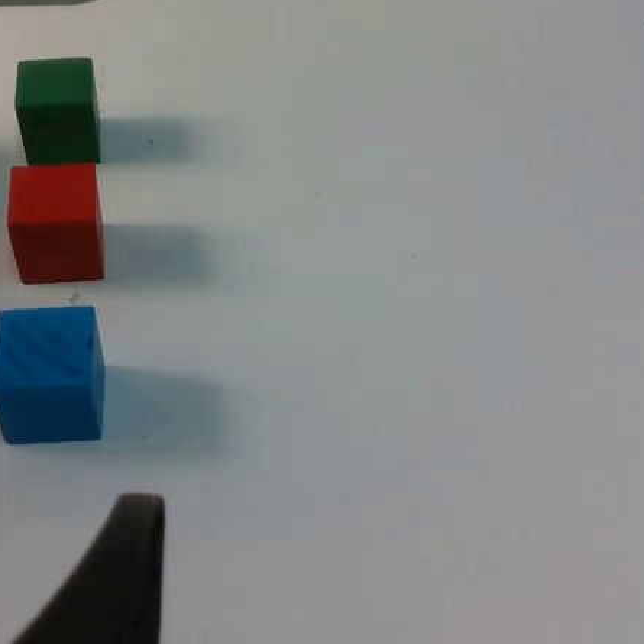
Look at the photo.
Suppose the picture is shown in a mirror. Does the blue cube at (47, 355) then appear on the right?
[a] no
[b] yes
b
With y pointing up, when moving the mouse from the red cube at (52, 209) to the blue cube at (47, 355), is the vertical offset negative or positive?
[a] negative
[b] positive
a
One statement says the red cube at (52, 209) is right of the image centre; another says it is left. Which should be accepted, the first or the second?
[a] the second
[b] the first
a
